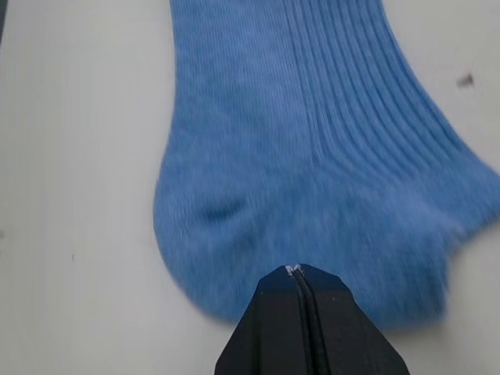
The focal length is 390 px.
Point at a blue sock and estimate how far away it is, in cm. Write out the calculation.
Location: (313, 154)
Endpoints: (165, 153), (491, 170)
Span in pixels = √((491 − 165)² + (170 − 153)²) = 326 px
Physical span ≈ 9.4 cm
Depth = focal length × physical span / span in pixels = 390 × 9.4 / 326 = 11.2 cm
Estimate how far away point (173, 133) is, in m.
0.121
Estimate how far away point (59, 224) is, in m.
0.115
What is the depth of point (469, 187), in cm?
10.3
